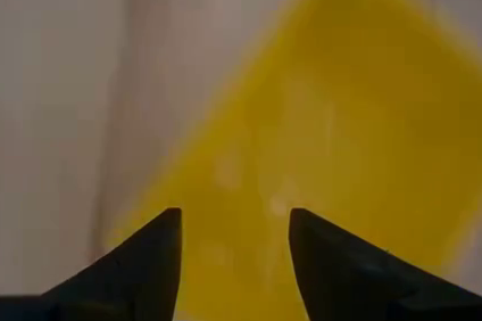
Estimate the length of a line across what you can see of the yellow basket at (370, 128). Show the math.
Real size ≈ 18.2 cm
Edges: (224, 98), (440, 271)
Apparent size = √((440 − 224)² + (271 − 98)²) = 277 px
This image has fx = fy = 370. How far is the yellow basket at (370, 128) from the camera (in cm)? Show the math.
Distance = focal length × real size ÷ apparent size = 370 × 18.2 ÷ 277 = 24.3 cm
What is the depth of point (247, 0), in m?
0.230
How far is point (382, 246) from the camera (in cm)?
23.4
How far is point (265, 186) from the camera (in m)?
0.226
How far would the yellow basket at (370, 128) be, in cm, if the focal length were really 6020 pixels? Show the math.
Distance = focal length × real size ÷ apparent size = 6020 × 18.2 ÷ 277 = 395.5 cm
